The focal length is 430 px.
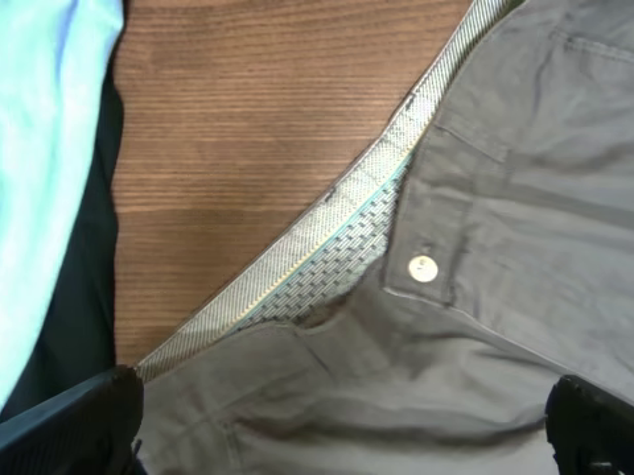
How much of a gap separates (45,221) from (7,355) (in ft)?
0.243

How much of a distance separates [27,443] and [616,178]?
0.982 ft

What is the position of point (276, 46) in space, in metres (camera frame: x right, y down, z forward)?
(-0.023, -0.113, 0.256)

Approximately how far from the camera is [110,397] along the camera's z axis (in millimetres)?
86

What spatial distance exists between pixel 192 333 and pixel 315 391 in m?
0.082

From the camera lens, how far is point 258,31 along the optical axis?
256 millimetres

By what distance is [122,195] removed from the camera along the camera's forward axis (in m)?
0.263

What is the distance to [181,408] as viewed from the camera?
26.3 centimetres

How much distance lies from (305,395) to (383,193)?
13.2 cm

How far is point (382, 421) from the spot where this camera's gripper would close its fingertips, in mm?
190

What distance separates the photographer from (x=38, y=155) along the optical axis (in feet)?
0.795

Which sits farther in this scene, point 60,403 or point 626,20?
point 626,20

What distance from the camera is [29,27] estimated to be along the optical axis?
0.231 m

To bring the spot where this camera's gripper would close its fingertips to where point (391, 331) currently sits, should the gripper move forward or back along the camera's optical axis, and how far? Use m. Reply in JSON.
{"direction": "forward", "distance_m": 0.165}

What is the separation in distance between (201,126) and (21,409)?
0.608 feet

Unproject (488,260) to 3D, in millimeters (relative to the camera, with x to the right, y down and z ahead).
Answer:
(105, 14, 255)

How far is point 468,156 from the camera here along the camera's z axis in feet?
0.826

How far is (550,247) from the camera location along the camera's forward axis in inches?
9.96

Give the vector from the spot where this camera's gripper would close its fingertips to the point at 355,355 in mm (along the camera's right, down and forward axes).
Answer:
(18, 38, 166)

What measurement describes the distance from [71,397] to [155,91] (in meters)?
0.222

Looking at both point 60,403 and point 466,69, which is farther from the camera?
point 466,69

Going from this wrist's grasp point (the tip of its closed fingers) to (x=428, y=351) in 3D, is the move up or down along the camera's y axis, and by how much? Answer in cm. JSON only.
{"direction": "down", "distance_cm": 3.6}

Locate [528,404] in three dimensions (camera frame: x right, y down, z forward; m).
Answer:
(0.132, 0.104, 0.256)

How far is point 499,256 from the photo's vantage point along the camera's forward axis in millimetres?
255
